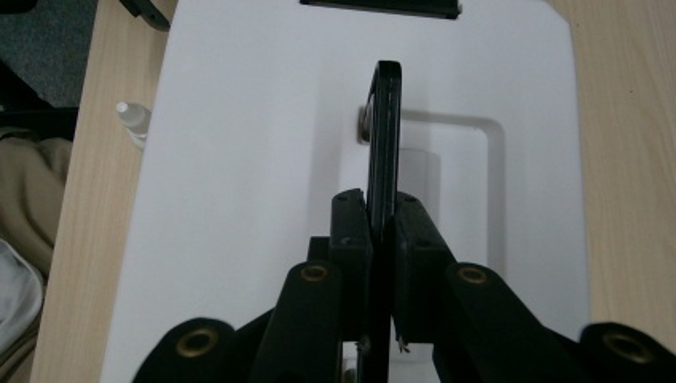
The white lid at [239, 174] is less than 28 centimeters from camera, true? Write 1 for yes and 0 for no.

1

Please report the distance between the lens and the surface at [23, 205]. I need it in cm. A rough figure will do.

Approx. 34 centimeters.

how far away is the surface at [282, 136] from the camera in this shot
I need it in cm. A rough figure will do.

Approx. 15 centimeters.

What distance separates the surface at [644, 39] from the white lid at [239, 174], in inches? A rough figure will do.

Approx. 16 inches.

